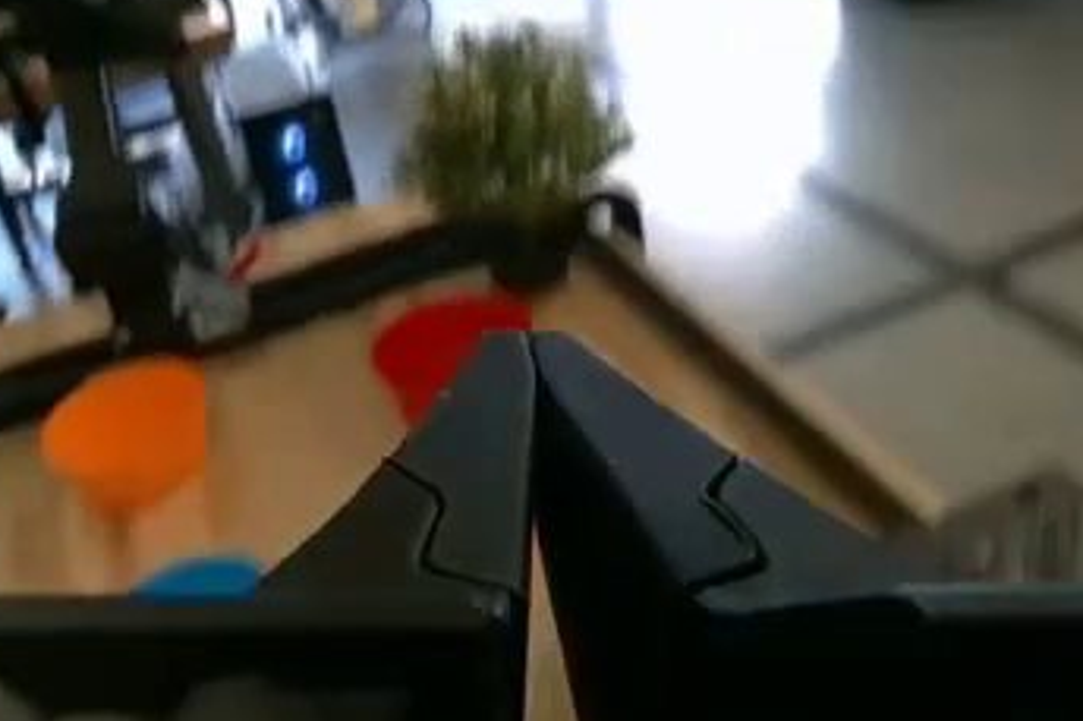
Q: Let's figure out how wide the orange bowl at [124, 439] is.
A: 11.6 centimeters
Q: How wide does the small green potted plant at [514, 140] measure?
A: 14.1 centimeters
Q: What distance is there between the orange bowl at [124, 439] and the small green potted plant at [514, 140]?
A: 35.5 centimeters
